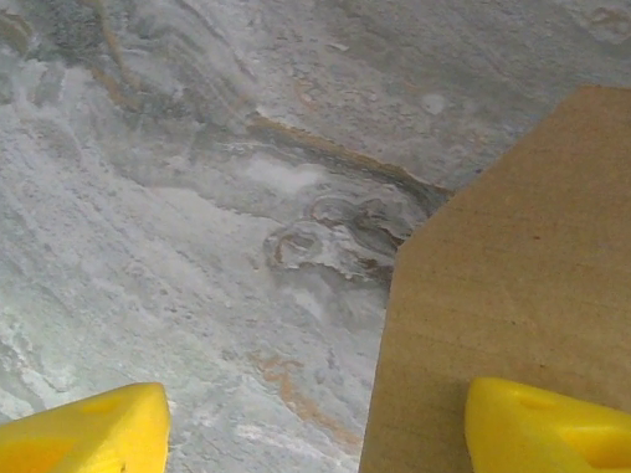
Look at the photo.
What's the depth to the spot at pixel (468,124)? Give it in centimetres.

Depth: 23.7 cm.

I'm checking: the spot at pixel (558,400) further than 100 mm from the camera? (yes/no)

no

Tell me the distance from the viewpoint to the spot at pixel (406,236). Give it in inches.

About 9.5 in from the camera.

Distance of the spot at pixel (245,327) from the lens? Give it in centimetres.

Estimated at 24.6 cm.

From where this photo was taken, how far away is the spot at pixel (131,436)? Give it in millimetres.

It's about 76 mm away.

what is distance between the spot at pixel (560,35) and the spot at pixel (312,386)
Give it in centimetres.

The distance is about 21.2 cm.

